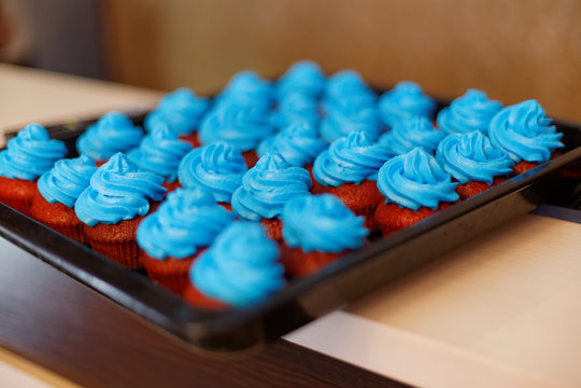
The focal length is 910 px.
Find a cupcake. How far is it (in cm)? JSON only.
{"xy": [117, 208], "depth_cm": 65.8}
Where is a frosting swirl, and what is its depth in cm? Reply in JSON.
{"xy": [183, 224], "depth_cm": 59.8}
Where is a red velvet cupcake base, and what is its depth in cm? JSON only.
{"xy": [401, 217], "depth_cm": 66.0}
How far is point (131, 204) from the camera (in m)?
0.662
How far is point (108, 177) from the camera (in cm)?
67.1
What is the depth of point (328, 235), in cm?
57.8
